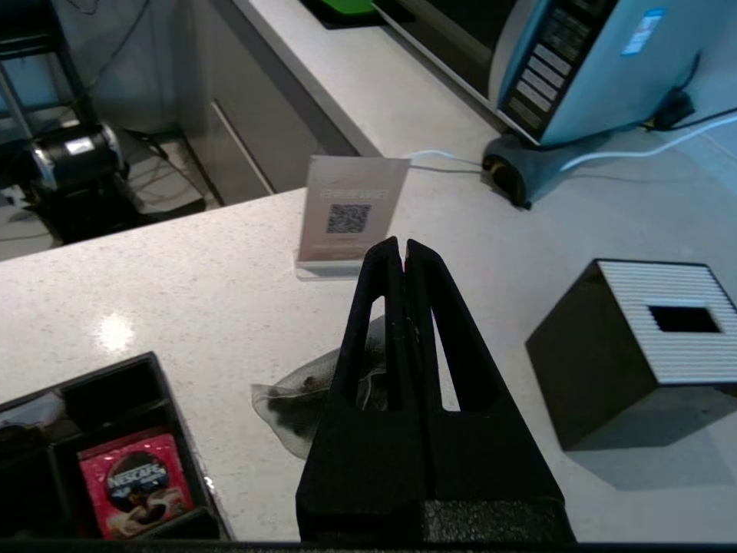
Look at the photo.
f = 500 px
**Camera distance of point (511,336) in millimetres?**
578 mm

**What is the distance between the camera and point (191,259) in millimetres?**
551 mm

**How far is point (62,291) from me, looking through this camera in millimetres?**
492 mm

